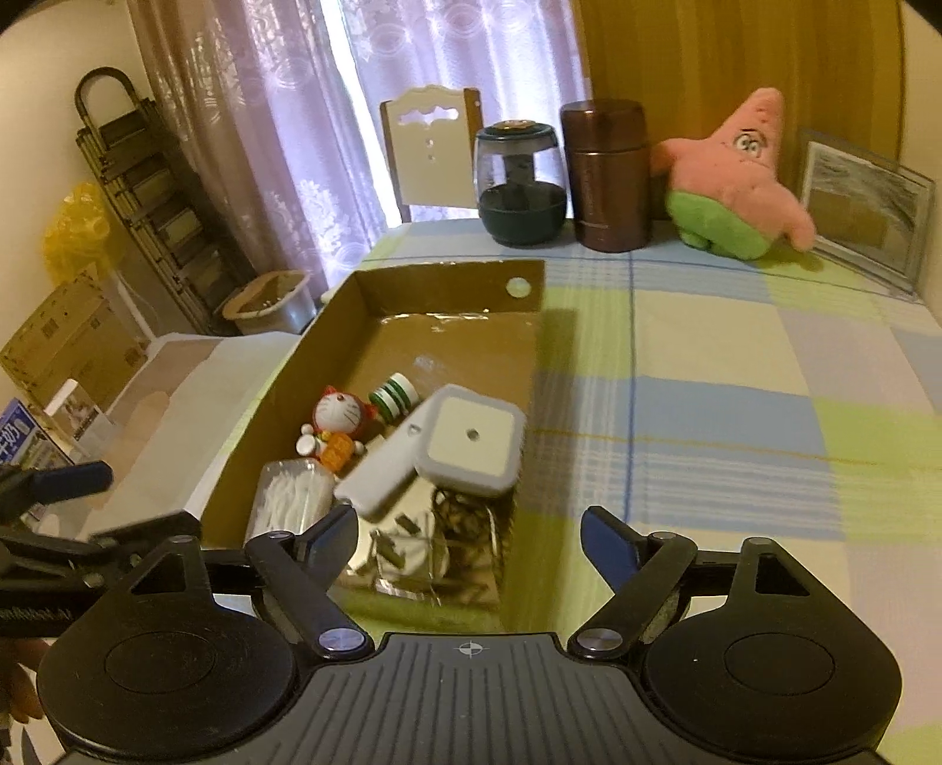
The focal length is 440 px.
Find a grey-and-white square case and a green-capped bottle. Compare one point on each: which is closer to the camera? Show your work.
Grey-and-white square case: pixel (471, 439), depth ≈ 27.2 cm
Green-capped bottle: pixel (395, 398), depth ≈ 36.6 cm
Depths: 27.2 < 36.6
Closer to the camera: grey-and-white square case
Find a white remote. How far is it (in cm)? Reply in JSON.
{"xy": [383, 471], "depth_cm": 31.7}
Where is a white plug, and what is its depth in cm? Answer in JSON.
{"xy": [407, 551], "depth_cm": 27.7}
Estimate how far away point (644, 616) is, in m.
0.063
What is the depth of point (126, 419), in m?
0.969
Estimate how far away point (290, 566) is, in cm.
7.9
